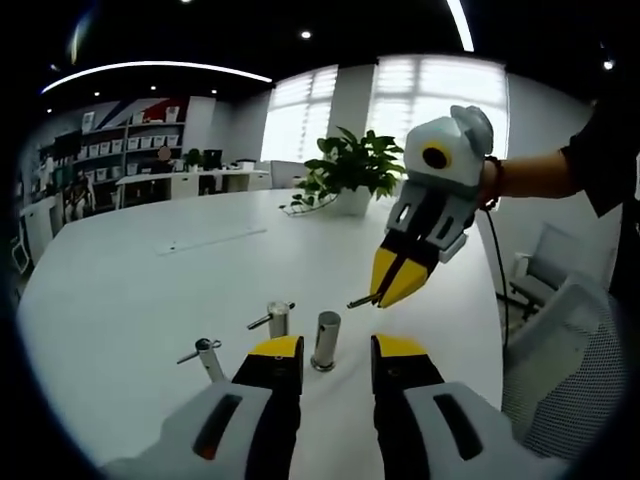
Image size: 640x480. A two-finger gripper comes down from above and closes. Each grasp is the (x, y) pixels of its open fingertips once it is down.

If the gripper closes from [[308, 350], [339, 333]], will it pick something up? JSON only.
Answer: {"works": true}

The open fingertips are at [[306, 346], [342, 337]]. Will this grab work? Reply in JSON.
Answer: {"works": true}

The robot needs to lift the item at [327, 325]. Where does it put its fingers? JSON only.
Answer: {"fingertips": [[303, 337], [347, 345]]}

